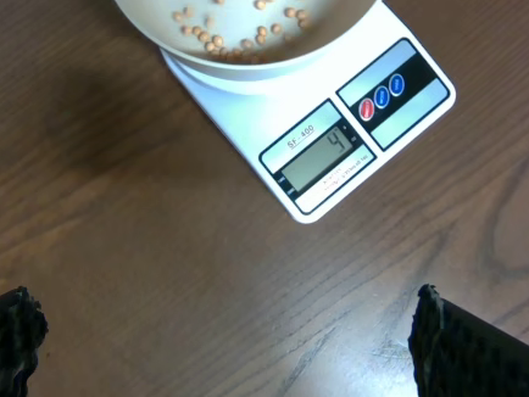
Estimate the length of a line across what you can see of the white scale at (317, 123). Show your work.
Real span ≈ 15.3 cm
Edges: (232, 142), (389, 11)
Apparent span = sqrt((389 - 232)^2 + (142 - 11)^2) = 204 px
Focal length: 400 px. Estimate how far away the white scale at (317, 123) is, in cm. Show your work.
Distance = focal length * real span / apparent span = 400 * 15.3 / 204 = 30.0 cm
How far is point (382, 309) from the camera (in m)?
0.285
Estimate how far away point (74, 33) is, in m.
0.324
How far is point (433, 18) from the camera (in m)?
0.312
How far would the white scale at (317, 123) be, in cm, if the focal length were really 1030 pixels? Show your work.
Distance = focal length * real span / apparent span = 1030 * 15.3 / 204 = 77.2 cm
